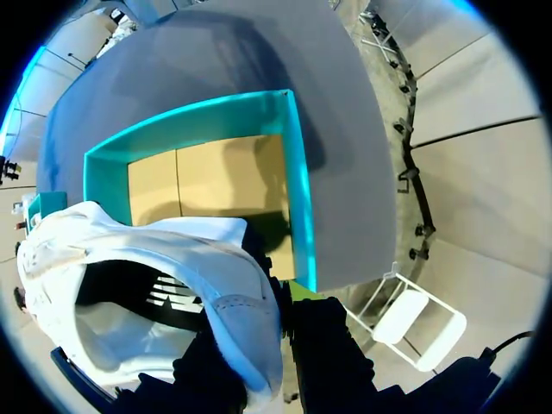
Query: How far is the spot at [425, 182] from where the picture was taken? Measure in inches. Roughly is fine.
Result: 38
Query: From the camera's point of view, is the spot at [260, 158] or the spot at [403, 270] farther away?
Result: spot at [403, 270]
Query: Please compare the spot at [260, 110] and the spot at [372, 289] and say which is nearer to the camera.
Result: spot at [260, 110]
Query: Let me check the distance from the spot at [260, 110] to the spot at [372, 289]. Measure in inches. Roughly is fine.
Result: 57
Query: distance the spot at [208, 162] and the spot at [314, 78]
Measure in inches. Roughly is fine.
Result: 11
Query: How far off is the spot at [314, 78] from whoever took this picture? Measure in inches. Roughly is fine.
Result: 12
